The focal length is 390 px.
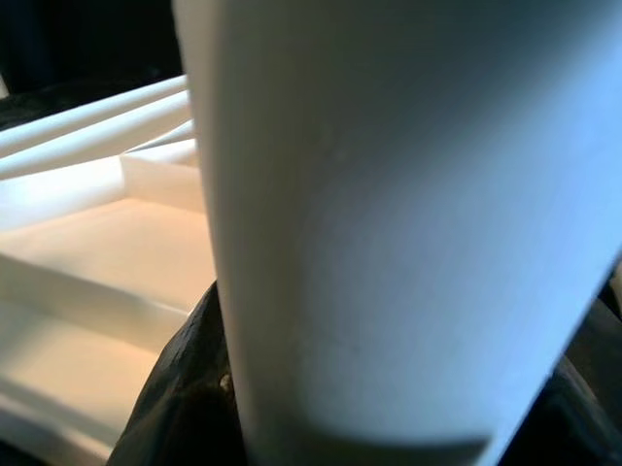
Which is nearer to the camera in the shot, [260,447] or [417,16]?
[417,16]

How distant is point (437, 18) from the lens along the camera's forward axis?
1.51 inches

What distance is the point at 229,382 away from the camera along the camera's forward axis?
2.37 inches

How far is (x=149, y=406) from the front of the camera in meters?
0.058

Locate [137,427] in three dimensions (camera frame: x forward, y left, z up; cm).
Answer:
(5.6, 2.5, -2.9)

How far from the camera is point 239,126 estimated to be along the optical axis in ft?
0.154

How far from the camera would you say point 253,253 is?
0.053m

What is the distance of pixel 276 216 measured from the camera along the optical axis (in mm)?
49

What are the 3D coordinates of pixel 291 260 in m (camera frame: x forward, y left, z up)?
(0.051, 0.002, -0.004)

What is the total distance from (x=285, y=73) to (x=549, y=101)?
0.028 m

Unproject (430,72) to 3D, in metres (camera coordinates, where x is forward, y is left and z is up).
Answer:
(0.041, -0.013, 0.016)

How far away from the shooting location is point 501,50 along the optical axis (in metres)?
0.039

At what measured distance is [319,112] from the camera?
0.043 metres

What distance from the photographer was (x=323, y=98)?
0.139 feet

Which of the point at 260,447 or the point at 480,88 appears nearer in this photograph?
the point at 480,88

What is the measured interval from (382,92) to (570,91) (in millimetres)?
19
